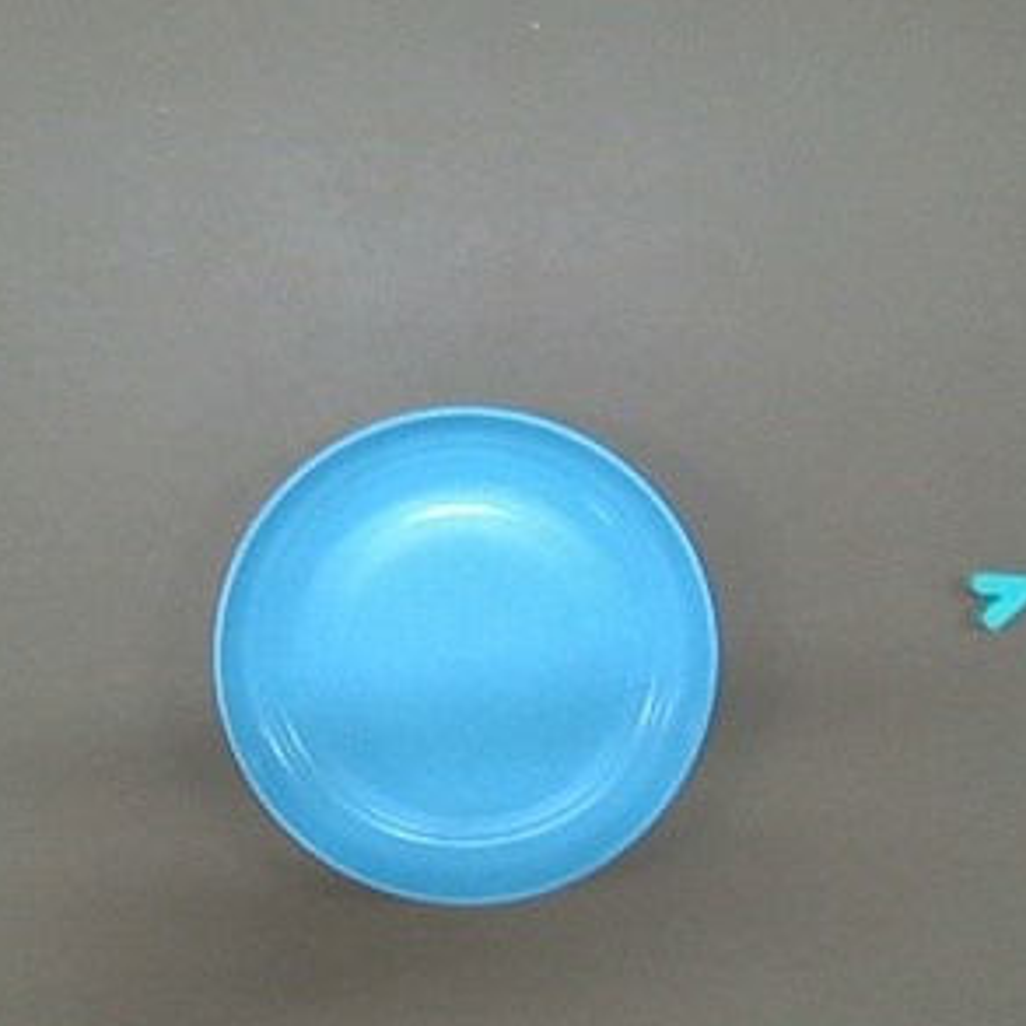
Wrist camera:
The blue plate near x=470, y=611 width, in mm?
Approx. 197mm.

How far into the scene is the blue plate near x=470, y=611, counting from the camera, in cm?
Approx. 54.9cm.

